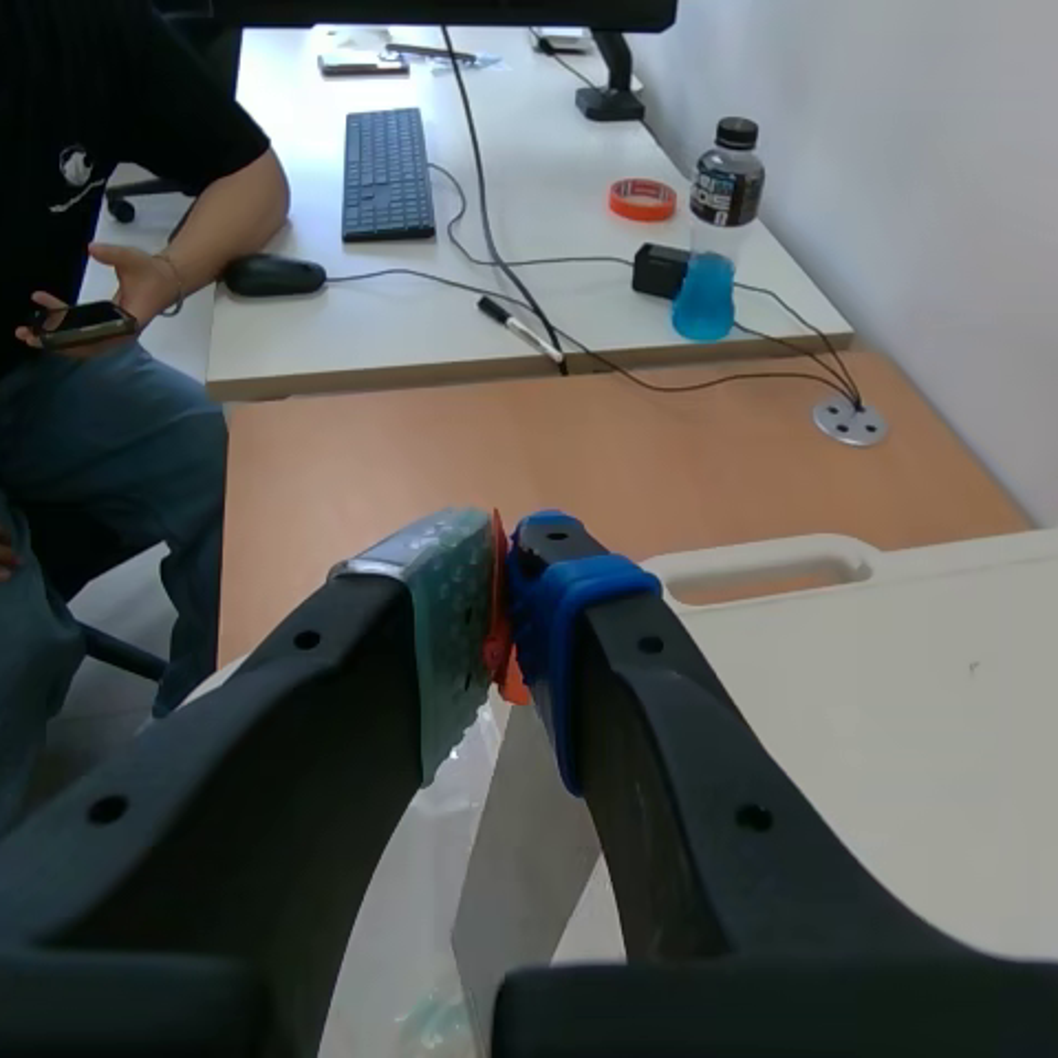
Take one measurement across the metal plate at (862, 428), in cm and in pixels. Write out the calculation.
Physical size ≈ 7.4 cm
Opposite edges: (813, 410), (886, 435)
Apparent size = √((886 − 813)² + (435 − 410)²) = 77 px
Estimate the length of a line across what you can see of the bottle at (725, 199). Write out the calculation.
Physical size ≈ 22.3 cm
Opposite edges: (700, 341), (740, 119)
Apparent size = √((740 − 700)² + (341 − 119)²) = 226 px
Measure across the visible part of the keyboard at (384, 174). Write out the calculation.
Physical size ≈ 11.2 cm
Opposite edges: (343, 177), (429, 172)
Apparent size = √((429 − 343)² + (177 − 172)²) = 86 px
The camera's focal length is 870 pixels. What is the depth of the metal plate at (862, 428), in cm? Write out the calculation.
Depth = focal length × physical size / apparent size = 870 × 7.4 / 77 = 83.6 cm
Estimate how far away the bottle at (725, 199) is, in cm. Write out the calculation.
Depth = focal length × physical size / apparent size = 870 × 22.3 / 226 = 85.8 cm
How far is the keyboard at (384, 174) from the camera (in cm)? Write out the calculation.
Depth = focal length × physical size / apparent size = 870 × 11.2 / 86 = 113.3 cm
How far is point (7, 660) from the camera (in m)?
0.851
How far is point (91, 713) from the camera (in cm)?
136.1
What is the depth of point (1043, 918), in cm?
29.8
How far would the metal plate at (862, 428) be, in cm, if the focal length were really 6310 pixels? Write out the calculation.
Depth = focal length × physical size / apparent size = 6310 × 7.4 / 77 = 606.4 cm
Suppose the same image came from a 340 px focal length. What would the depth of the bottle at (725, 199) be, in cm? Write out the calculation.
Depth = focal length × physical size / apparent size = 340 × 22.3 / 226 = 33.5 cm
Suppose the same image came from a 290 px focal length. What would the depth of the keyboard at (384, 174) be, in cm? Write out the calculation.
Depth = focal length × physical size / apparent size = 290 × 11.2 / 86 = 37.8 cm
